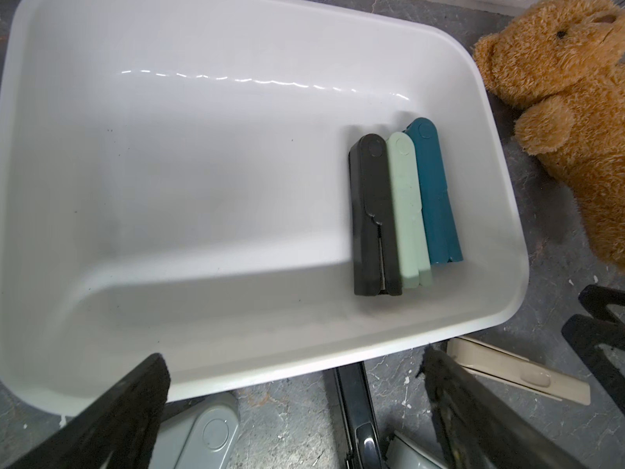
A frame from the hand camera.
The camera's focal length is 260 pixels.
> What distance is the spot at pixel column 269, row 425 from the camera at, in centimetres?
20.9 centimetres
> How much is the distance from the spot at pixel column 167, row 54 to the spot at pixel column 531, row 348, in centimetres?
44.1 centimetres
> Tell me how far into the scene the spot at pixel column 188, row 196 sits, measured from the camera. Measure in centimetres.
21.2 centimetres
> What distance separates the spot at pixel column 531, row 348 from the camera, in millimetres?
303 millimetres
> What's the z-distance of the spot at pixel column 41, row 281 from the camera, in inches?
5.5 inches
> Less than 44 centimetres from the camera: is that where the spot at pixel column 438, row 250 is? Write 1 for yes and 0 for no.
1
